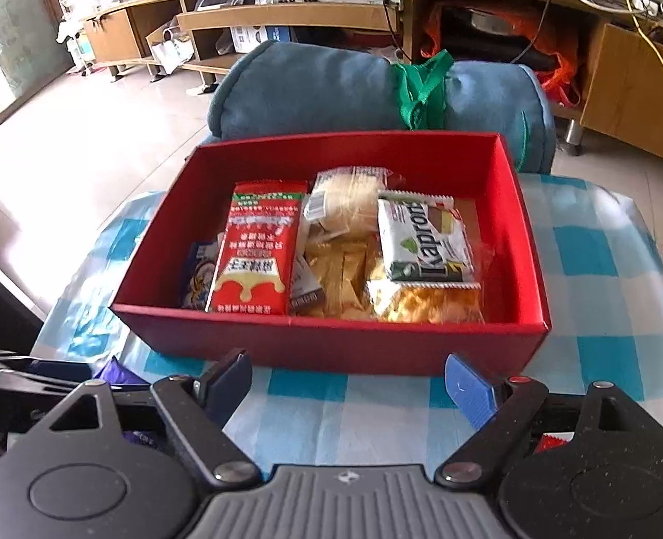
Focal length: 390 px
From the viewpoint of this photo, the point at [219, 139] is 14.6 in away.
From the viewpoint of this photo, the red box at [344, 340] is 8.7 in away.
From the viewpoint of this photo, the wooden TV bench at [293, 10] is 30.1 in away.
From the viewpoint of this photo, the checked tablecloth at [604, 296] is 10.2 in away.
